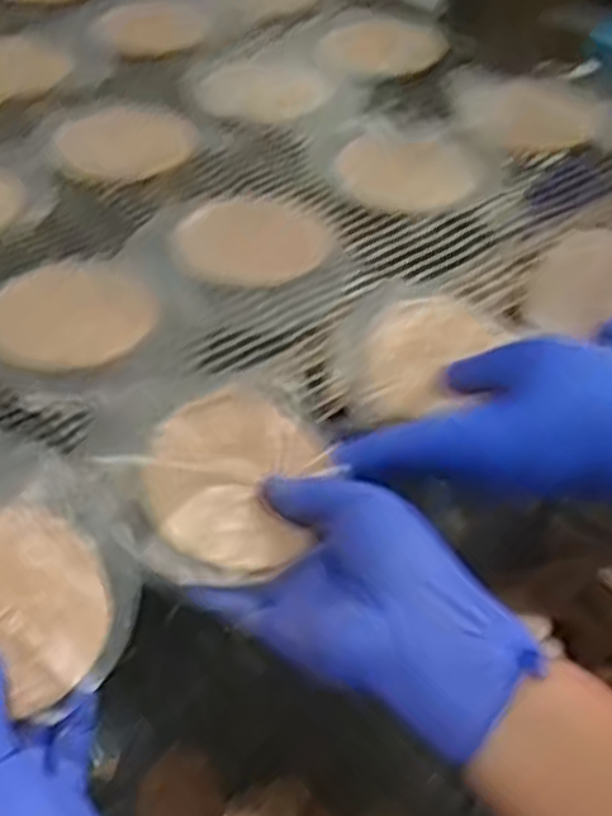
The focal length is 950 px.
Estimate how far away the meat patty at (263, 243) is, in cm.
52.3
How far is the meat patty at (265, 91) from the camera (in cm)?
63.1
